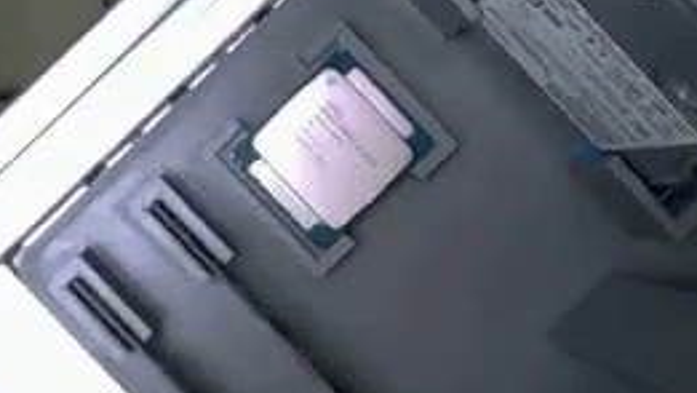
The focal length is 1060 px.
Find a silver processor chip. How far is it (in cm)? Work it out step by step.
Location: (332, 151)
Edges: (278, 203), (386, 95)
Apparent size = sqrt((386 - 278)**2 + (203 - 95)**2) = 153 px
Real size ~ 5.0 cm
Distance = focal length * real size / apparent size = 1060 * 5.0 / 153 = 34.6 cm
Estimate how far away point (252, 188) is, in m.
0.348
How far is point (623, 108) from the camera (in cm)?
29.0
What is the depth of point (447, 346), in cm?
35.7
